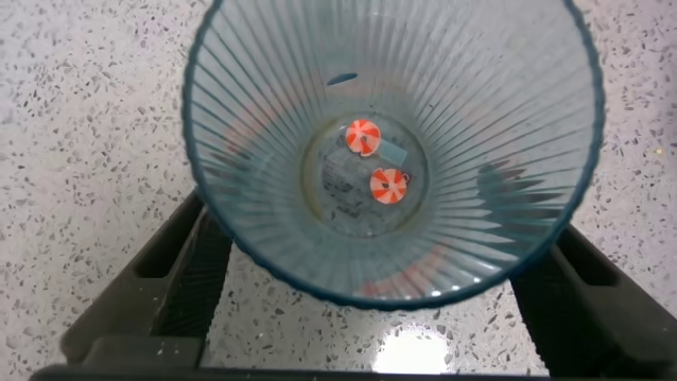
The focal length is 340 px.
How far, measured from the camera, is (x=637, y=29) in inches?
7.11

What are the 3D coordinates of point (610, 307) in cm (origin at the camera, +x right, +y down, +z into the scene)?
(5.7, 2.5, 7.3)

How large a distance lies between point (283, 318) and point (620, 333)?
0.134m

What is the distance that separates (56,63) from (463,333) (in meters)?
0.259

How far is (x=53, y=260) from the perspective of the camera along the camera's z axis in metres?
0.173

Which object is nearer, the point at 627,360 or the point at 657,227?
the point at 627,360

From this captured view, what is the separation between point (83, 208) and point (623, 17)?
11.87 inches

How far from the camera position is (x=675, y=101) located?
6.92 inches

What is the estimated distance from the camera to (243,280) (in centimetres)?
17.0

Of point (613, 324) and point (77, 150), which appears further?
point (77, 150)

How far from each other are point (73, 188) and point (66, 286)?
0.165ft

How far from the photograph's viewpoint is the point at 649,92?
176 mm

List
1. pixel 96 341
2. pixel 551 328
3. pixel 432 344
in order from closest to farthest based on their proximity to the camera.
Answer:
pixel 96 341
pixel 551 328
pixel 432 344

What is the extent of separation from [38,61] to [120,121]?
0.202 ft

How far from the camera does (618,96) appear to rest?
0.177 meters

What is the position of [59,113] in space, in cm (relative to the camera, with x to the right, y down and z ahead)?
(-15.2, -4.2, 18.2)

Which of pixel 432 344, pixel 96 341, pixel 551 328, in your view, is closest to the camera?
pixel 96 341

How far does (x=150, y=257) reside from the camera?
7.9 cm

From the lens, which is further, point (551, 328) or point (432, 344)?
point (432, 344)

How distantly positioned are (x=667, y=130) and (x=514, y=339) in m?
0.131

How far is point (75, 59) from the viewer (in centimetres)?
18.6

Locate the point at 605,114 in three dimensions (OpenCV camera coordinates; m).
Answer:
(0.136, -0.039, 0.176)

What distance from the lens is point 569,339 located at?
7.9 cm
